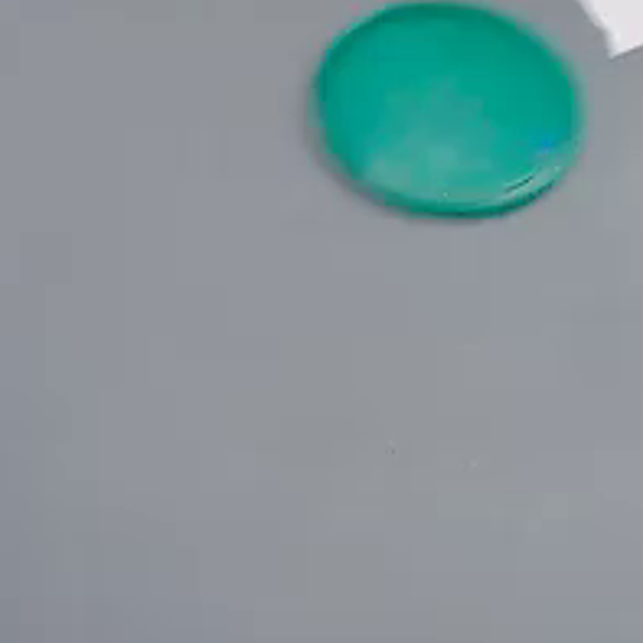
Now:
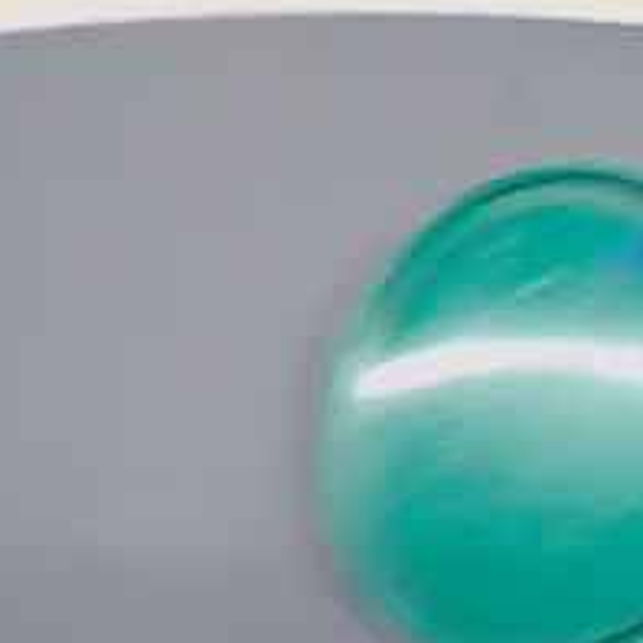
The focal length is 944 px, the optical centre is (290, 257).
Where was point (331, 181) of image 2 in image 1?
[308, 18]
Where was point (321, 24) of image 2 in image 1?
out of view
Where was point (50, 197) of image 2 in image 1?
[163, 24]
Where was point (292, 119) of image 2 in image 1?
out of view
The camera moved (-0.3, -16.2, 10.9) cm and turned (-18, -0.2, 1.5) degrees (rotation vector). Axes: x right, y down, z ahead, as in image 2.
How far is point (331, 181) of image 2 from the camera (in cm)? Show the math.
Match in image 1: (308, 18)
Lens distortion: too large to triangulate
Depth ≈ 16.3 cm
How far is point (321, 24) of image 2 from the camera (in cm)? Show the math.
Match in image 1: out of view, so can't triangulate
Depth ≈ 16.9 cm
